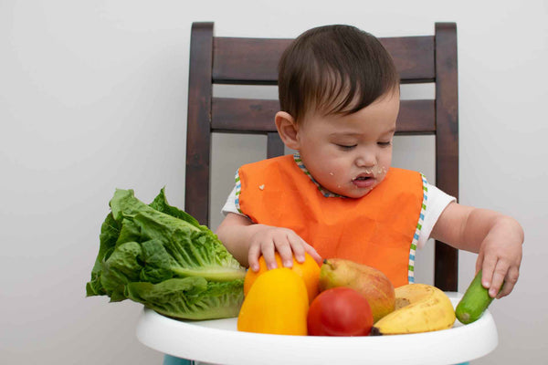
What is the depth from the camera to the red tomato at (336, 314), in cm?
52.6
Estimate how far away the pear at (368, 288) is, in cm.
59.7
